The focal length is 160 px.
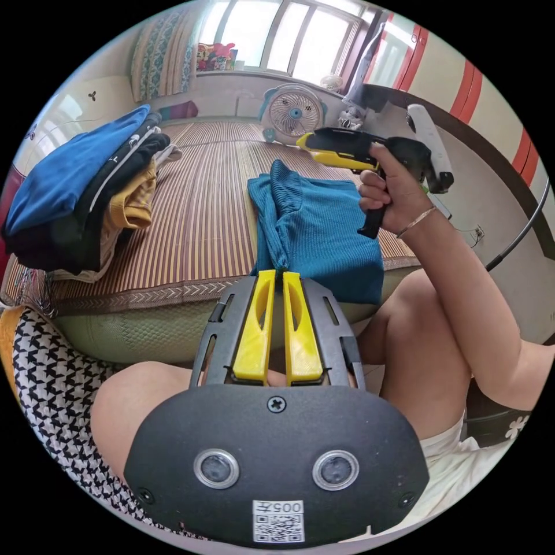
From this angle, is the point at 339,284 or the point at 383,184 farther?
the point at 339,284

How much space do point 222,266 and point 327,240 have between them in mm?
201

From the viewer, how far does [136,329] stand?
0.189 metres

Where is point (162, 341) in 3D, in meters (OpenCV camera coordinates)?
(-0.183, 0.095, 0.205)

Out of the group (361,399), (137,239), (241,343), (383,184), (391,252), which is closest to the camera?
(361,399)

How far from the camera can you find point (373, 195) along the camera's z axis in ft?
0.563

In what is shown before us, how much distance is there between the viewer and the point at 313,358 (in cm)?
6.8

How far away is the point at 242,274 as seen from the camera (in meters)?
0.257

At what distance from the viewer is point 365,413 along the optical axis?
41mm

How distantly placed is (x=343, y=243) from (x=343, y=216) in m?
0.091

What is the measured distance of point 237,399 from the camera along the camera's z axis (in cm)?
4.7

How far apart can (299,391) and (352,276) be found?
0.266m

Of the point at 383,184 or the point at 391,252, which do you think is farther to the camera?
the point at 391,252

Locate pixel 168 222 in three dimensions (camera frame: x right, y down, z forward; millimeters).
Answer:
(-221, -118, 269)

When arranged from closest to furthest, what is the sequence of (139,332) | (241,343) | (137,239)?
(241,343) → (139,332) → (137,239)

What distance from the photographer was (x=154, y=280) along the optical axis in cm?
21.6

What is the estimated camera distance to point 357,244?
30.6cm

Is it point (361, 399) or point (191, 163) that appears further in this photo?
point (191, 163)

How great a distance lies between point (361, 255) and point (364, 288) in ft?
0.211

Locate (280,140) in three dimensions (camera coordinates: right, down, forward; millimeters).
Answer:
(3, -641, 581)

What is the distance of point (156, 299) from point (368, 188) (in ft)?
1.103

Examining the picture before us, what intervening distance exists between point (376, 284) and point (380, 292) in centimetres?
2.0

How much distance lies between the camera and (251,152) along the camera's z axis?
1.594 feet
